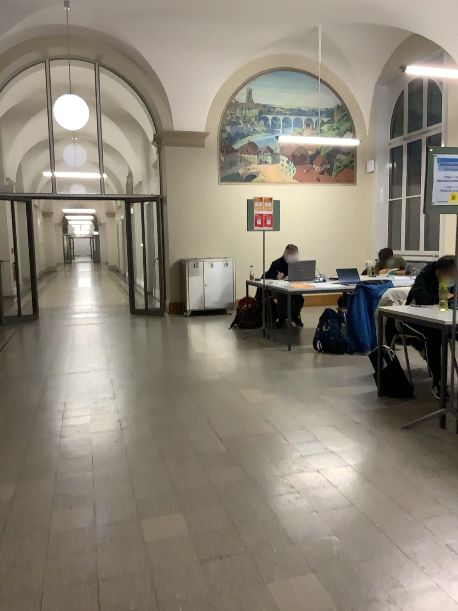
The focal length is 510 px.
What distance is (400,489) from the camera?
101 inches

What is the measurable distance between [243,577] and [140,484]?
0.90 metres

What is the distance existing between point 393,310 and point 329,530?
2.05 metres

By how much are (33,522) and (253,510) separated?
1.01 metres

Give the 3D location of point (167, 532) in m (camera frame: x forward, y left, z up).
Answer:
(2.23, 0.27, -1.02)

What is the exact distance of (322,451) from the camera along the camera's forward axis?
9.99ft

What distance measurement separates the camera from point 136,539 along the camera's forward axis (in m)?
2.18

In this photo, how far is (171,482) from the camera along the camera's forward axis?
8.79 feet

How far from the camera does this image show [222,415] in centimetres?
370

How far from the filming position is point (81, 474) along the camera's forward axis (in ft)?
9.15

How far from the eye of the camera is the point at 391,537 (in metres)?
2.16

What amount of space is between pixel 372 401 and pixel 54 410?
2440 mm

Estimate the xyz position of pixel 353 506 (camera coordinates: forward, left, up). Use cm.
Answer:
(241, -59, -98)

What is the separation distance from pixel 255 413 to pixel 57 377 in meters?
2.09

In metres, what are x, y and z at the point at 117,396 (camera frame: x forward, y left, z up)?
(4.19, 0.91, -0.80)

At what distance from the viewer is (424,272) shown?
419cm

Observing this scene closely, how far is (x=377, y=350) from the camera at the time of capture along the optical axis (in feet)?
13.7
